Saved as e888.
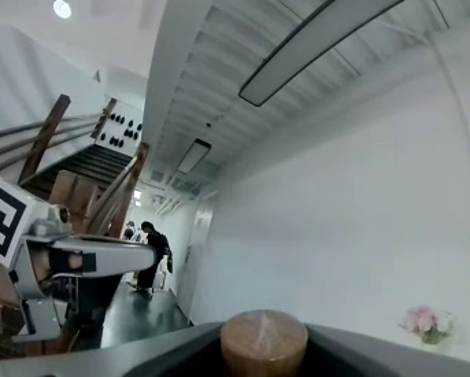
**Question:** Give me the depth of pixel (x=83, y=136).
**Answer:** 4.11 metres

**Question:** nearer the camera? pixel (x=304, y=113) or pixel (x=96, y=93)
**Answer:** pixel (x=304, y=113)

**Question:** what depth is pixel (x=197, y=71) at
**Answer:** 1.86 metres

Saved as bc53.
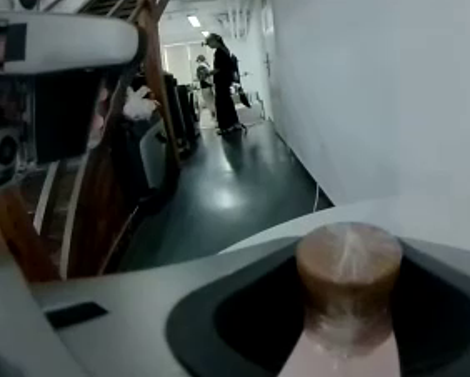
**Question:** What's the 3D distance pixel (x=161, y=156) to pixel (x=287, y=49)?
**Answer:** 1.47 metres

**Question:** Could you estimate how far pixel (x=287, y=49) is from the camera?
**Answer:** 1.94 metres

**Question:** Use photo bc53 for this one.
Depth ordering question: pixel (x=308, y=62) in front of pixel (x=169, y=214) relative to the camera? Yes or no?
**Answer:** yes

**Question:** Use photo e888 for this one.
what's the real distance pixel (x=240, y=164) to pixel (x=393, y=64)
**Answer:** 2.20 metres

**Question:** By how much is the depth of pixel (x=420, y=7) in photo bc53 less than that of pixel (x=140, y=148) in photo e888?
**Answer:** 2.64 metres

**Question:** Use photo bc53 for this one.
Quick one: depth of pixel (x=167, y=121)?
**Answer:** 2.83 metres

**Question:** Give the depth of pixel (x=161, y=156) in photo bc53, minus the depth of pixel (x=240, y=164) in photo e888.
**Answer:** -0.57 metres

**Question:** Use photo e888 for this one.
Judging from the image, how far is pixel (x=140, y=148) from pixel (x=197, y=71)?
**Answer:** 1.62 metres

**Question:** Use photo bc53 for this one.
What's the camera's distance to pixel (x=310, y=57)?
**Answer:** 1.34 metres

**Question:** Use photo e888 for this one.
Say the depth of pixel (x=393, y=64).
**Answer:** 1.06 metres

